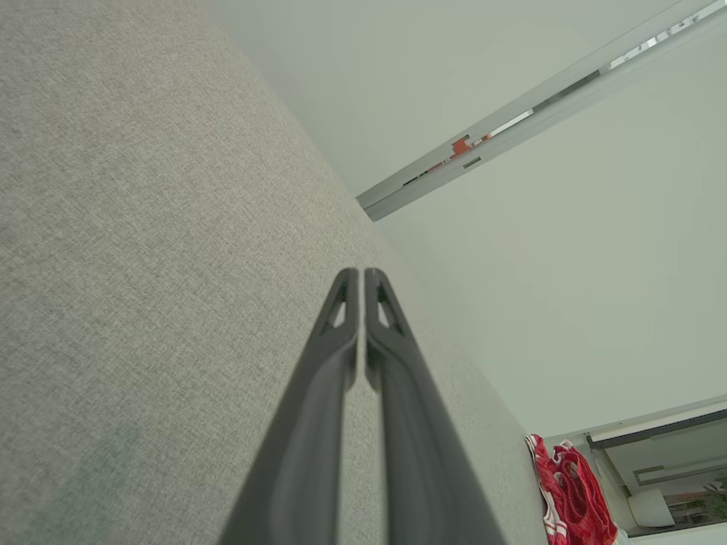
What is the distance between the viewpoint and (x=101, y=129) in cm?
19.0

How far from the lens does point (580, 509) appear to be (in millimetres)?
549

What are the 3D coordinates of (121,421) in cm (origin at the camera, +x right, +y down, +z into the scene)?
(-10.0, 6.2, 14.8)

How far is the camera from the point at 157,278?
0.18m

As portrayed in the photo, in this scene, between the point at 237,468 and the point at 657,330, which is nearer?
the point at 237,468

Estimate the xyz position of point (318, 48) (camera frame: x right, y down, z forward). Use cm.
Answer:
(-7.9, -39.6, 62.9)

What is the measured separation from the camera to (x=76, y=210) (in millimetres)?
162

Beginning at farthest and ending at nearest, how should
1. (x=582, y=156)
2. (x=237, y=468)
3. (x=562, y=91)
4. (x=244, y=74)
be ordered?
(x=582, y=156)
(x=562, y=91)
(x=244, y=74)
(x=237, y=468)

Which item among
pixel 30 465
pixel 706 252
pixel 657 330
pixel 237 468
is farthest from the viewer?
pixel 657 330

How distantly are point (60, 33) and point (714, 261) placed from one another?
1.08 metres

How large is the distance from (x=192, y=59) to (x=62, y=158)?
169 millimetres

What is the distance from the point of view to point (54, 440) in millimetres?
128

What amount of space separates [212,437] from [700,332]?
111.8 centimetres

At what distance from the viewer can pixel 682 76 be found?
591mm

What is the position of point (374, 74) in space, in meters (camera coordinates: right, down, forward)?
(0.019, -0.355, 0.647)

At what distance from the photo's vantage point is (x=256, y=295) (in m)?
0.23

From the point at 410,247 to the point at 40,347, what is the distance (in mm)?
749

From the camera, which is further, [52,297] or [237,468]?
[237,468]

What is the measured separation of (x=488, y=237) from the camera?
31.65 inches

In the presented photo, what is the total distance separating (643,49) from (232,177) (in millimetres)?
690

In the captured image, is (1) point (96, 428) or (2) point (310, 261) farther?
(2) point (310, 261)

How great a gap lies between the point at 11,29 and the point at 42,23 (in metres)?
0.02

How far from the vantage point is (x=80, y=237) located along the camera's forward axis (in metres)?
0.16
